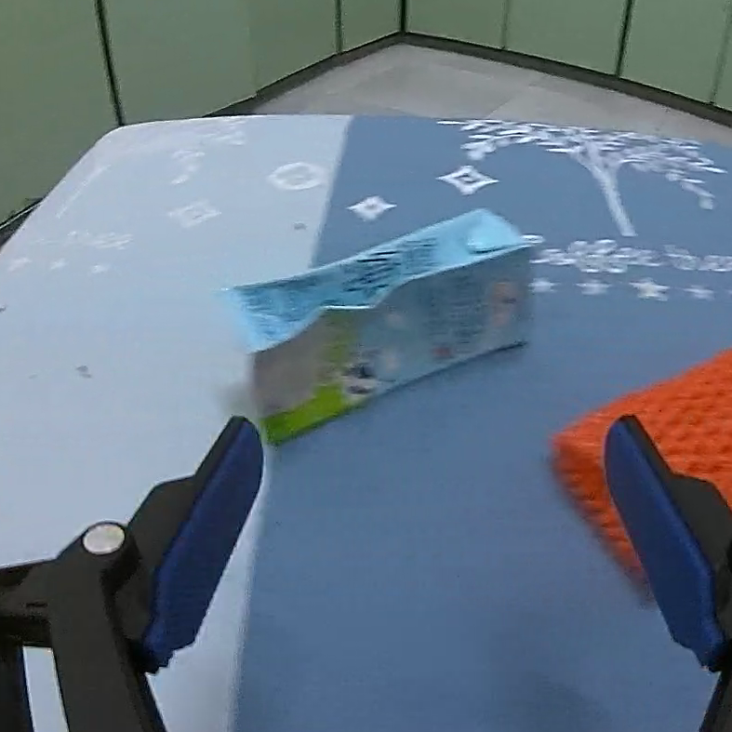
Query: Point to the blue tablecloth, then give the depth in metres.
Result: [432, 651], 0.137 metres
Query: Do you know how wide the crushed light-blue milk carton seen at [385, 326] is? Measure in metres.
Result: Probably around 0.054 metres.
